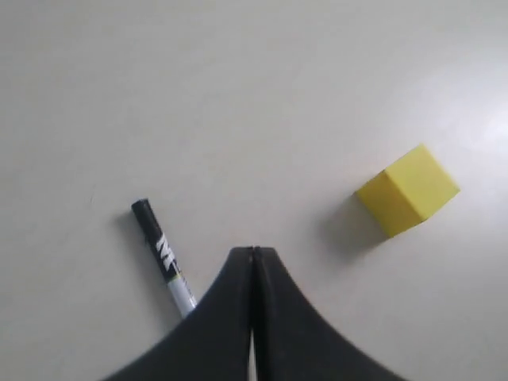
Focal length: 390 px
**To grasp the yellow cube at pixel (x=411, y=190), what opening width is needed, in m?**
roughly 0.081 m

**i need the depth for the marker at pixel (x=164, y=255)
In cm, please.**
roughly 35.1 cm

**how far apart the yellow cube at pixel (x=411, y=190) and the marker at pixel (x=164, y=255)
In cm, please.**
roughly 23.8 cm

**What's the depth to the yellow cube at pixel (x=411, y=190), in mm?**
roughly 372 mm

